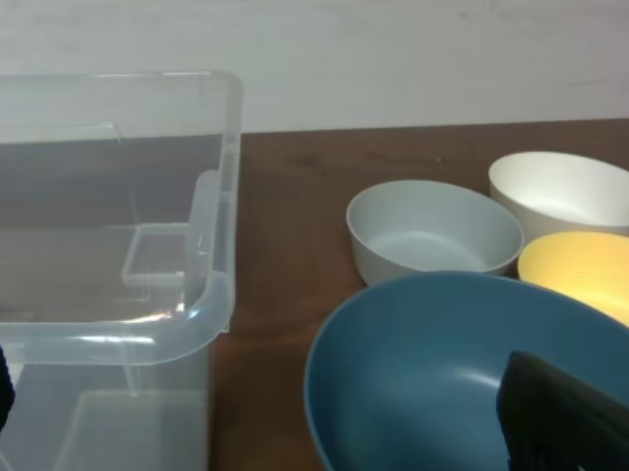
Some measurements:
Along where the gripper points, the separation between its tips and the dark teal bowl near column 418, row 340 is 15.8 centimetres.
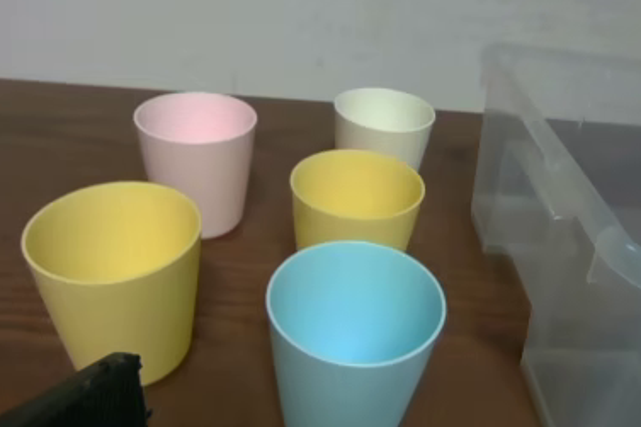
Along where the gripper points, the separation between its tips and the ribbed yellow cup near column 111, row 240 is 17.6 centimetres.
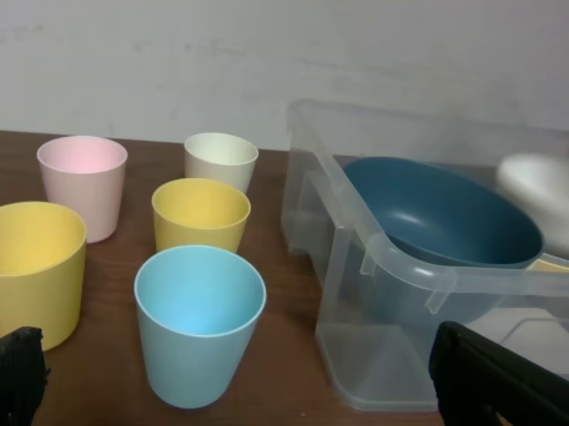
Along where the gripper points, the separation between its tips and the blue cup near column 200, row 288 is 15.2 centimetres.
